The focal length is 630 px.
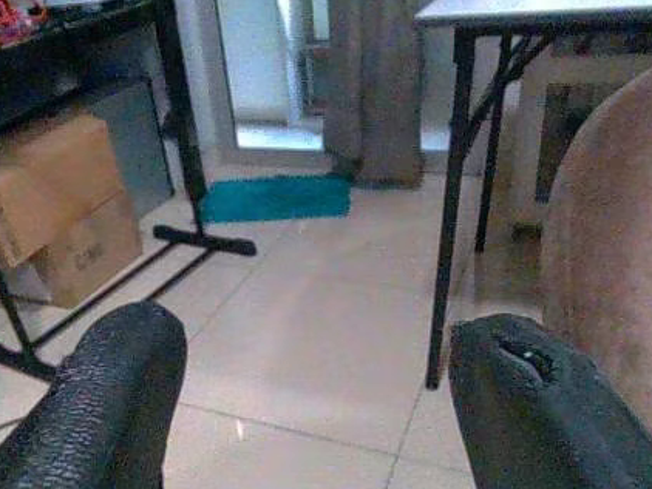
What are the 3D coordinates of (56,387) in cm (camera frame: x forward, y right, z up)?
(6.9, -3.1, -1.6)

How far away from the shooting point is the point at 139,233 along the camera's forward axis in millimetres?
1740

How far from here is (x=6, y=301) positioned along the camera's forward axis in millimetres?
1263

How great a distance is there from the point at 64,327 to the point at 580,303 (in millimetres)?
1273

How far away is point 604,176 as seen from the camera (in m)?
0.564

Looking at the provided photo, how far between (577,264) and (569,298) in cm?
2.8

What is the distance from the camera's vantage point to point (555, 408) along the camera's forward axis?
7.2 cm

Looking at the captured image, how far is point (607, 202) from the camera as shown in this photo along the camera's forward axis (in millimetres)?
545

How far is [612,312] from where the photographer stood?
0.501 m

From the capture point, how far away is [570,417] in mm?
70

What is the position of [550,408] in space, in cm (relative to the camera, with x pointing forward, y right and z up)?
(7.3, 2.5, -1.9)

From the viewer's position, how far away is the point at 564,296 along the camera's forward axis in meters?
0.518

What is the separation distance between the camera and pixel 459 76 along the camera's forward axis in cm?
96.3

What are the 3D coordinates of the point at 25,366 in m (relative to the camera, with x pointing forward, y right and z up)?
(1.327, -0.659, -0.267)
